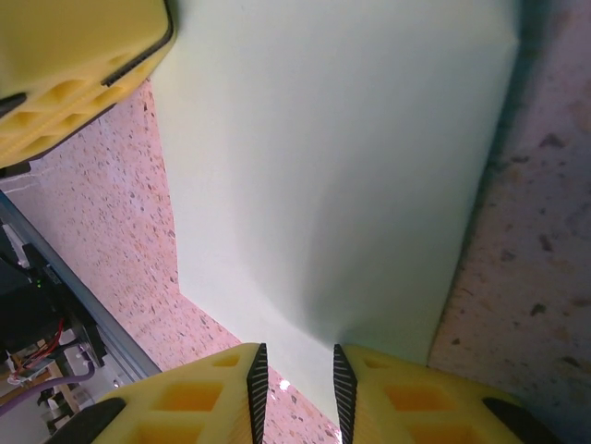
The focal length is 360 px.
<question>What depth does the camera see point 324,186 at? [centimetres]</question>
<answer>Roughly 7.5 cm</answer>
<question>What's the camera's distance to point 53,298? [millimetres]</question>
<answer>Roughly 385 mm</answer>
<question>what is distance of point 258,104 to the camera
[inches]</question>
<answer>Roughly 3.1 in</answer>
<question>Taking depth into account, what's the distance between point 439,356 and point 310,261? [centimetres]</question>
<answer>Roughly 3.4 cm</answer>
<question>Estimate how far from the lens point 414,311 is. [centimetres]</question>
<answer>Roughly 7.1 cm</answer>
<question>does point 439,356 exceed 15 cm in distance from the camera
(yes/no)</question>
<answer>No</answer>
